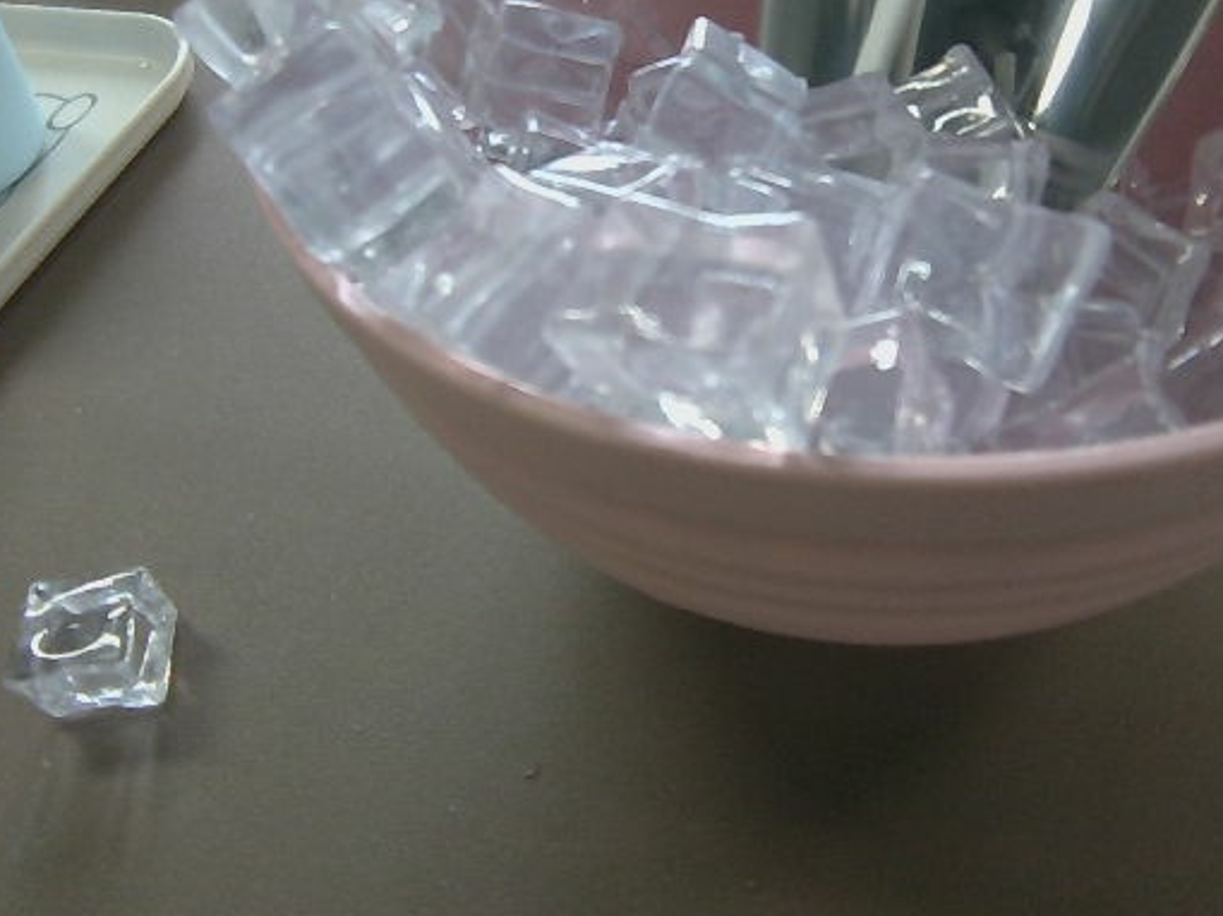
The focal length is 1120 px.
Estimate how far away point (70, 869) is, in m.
0.200
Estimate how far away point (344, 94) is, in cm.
14.8
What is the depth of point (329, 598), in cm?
23.0
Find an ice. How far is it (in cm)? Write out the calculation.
Pixel: (94, 639)
Edge pixels: (11, 655), (173, 634)
Size in pixels = sqrt((173 - 11)^2 + (655 - 634)^2) = 163 px
Physical size ≈ 3.4 cm
Distance = focal length * physical size / size in pixels = 1120 * 3.4 / 163 = 23.4 cm
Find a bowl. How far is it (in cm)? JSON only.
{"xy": [922, 550], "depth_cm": 11.7}
